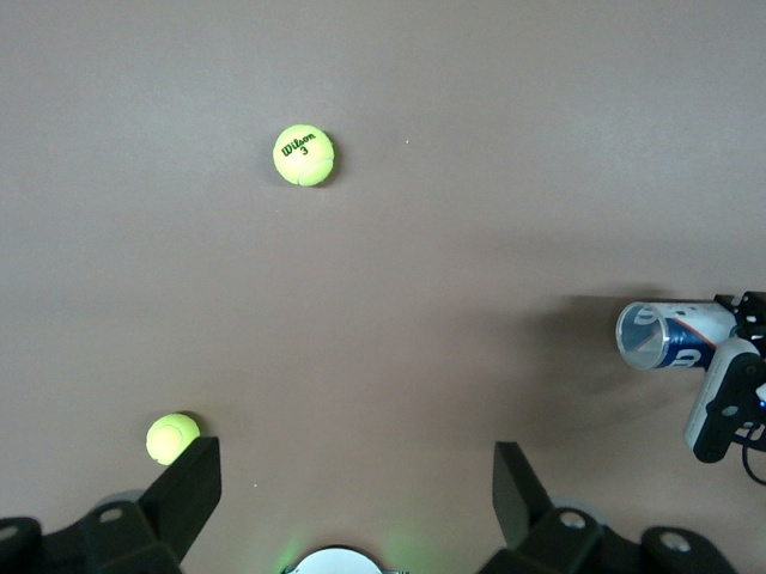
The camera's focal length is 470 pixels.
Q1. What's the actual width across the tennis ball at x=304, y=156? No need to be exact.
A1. 0.07 m

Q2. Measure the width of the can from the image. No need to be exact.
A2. 0.07 m

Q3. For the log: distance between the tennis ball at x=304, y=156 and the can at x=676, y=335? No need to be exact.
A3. 0.43 m

